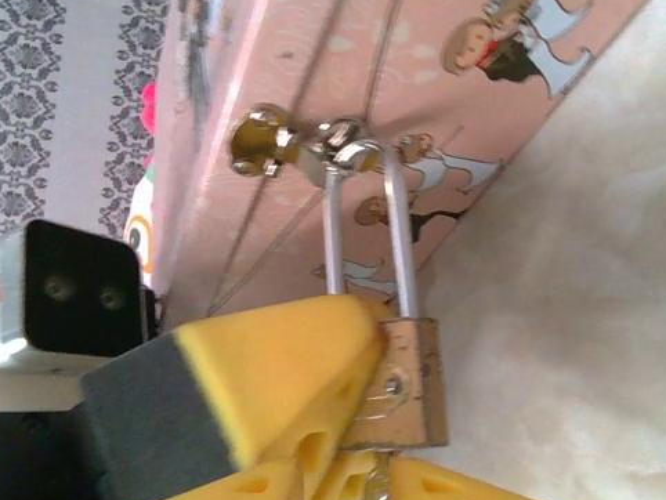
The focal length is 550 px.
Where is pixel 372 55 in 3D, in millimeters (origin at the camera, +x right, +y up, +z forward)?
(9, 42, 120)

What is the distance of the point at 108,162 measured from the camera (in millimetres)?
708

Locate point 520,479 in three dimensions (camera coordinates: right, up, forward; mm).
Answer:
(51, -62, 143)

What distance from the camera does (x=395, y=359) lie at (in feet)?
0.351

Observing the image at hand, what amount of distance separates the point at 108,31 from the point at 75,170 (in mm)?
185

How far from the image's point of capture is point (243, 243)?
0.541 feet

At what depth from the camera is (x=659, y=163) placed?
4.65 inches

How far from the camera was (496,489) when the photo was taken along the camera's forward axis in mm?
75

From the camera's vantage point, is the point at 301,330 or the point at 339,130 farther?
the point at 339,130

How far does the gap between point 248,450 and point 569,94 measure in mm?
120

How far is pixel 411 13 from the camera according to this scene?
0.375ft

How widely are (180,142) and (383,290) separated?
3.57 inches

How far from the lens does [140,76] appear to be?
0.727 meters

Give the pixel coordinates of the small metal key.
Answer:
[380, 495]

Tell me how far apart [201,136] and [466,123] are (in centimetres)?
7.2

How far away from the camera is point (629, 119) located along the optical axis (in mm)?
127

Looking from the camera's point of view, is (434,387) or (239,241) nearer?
(434,387)

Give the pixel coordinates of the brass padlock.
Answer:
(417, 381)

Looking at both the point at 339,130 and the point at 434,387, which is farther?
the point at 339,130
